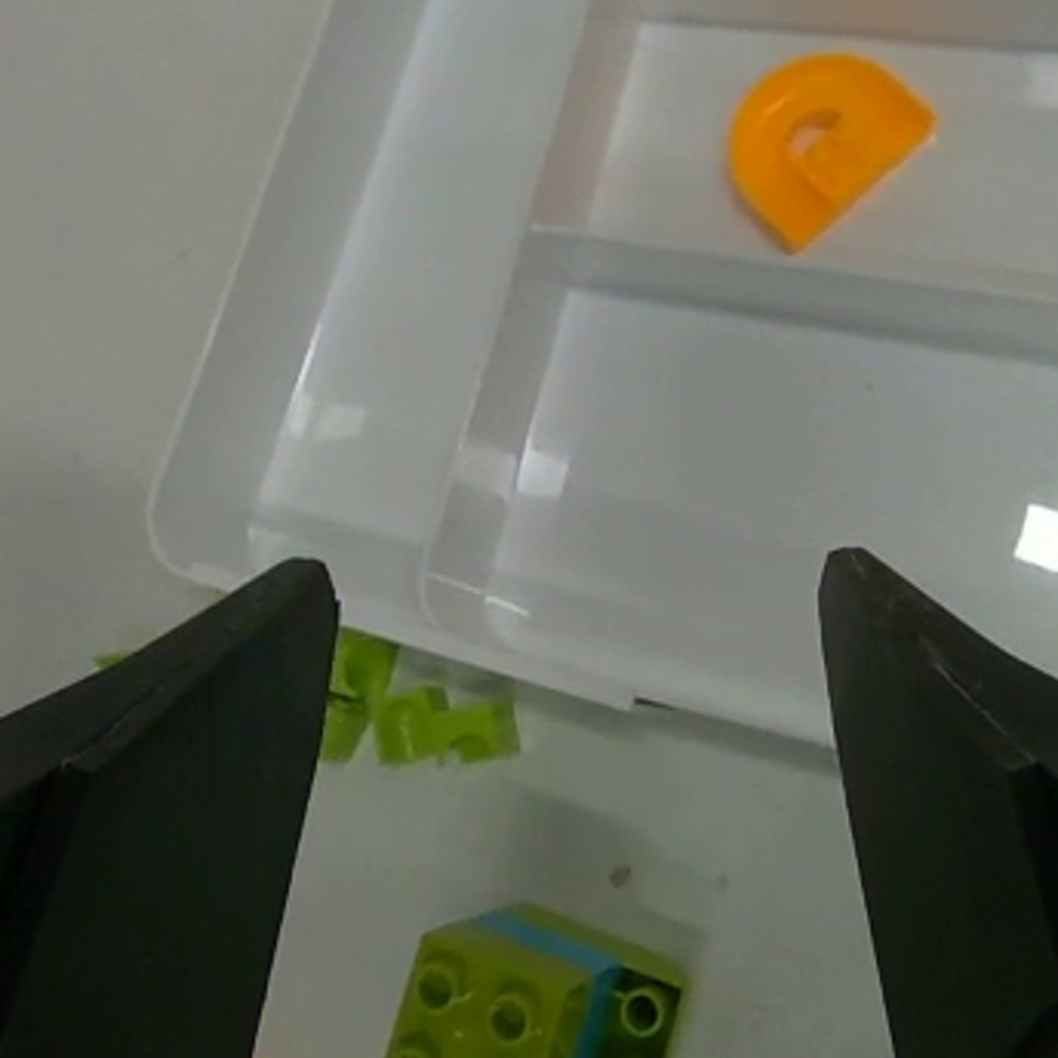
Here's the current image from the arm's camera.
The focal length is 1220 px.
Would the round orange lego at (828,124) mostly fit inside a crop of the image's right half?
Yes.

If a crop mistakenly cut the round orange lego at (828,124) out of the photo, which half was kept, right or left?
Left.

